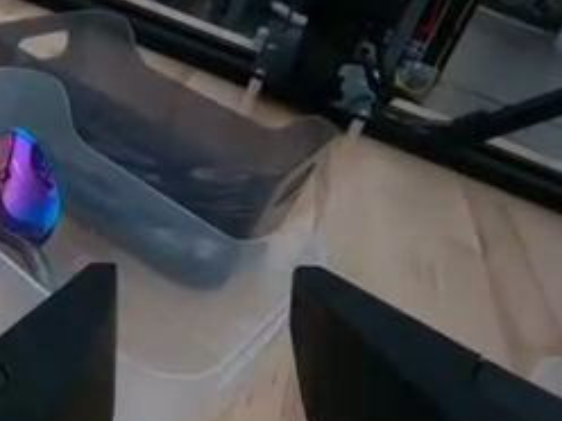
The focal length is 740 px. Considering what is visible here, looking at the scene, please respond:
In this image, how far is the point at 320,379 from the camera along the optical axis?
0.097 metres

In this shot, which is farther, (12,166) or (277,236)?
(277,236)

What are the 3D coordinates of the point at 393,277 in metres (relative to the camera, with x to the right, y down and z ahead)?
(0.071, 0.044, 0.507)

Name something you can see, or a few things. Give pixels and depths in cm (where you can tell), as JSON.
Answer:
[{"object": "dark grey tray", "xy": [168, 152], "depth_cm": 37.5}, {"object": "trays", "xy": [200, 376]}]

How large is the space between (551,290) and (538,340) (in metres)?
0.090

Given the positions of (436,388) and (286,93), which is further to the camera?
(286,93)

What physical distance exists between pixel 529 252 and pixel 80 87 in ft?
1.349

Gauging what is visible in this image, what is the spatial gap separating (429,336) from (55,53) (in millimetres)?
440

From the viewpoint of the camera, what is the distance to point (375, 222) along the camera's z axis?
0.572 meters

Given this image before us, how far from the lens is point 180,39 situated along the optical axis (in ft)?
2.388

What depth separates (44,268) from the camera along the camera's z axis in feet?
1.149

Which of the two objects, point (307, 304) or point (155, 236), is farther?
point (155, 236)

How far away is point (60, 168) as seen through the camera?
1.296 feet

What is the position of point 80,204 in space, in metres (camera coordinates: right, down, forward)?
(-0.113, -0.003, 0.403)

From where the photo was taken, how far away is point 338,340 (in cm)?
9.1

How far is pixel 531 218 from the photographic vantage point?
0.714 m

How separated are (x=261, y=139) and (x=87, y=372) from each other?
421 millimetres

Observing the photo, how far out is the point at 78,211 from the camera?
1.342ft
